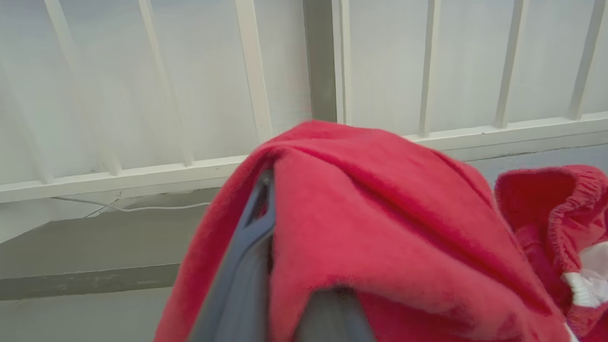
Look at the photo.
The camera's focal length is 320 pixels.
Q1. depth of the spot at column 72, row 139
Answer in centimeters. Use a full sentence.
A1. From the viewpoint of this photo, the spot at column 72, row 139 is 92.0 centimetres away.

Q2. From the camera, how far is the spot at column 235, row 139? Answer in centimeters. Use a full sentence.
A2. The distance between the lens and the spot at column 235, row 139 is 100.3 centimetres.

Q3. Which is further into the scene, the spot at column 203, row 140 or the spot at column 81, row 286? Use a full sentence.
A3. Of the spot at column 203, row 140 and the spot at column 81, row 286, the one sitting further away is the spot at column 203, row 140.

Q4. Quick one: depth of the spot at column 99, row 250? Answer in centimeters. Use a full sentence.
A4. The spot at column 99, row 250 lies at roughly 78.9 centimetres from the camera.

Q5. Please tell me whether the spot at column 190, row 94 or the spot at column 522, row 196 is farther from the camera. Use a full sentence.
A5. Looking at the spot at column 190, row 94 and the spot at column 522, row 196, the one further back is the spot at column 190, row 94.

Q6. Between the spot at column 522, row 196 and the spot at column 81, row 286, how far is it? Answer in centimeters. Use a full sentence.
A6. The spot at column 81, row 286 and the spot at column 522, row 196 are 90.6 centimetres apart.

